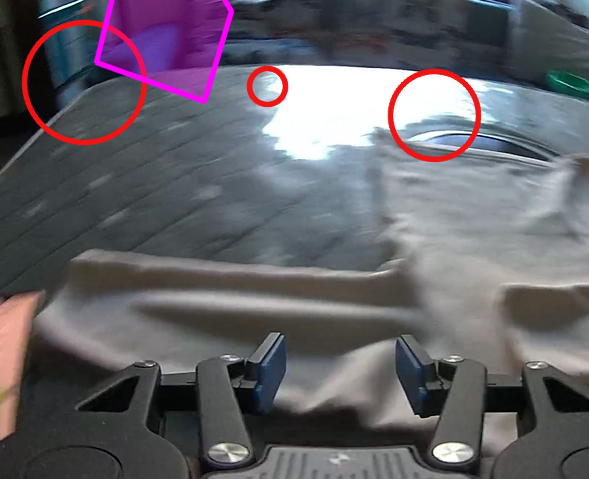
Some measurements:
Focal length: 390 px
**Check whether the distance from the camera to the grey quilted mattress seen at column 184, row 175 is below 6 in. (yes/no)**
No

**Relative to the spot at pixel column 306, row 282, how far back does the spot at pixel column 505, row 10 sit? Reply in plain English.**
Depth difference is 52.1 in.

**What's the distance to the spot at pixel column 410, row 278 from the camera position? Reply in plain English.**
Close to 9.3 in.

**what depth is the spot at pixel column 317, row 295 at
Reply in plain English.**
I'd estimate 9.5 in.

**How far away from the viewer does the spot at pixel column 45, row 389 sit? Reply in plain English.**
Depth: 7.6 in.

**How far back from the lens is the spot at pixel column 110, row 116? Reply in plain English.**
About 19.1 in.

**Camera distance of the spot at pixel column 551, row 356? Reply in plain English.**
Around 7.6 in.

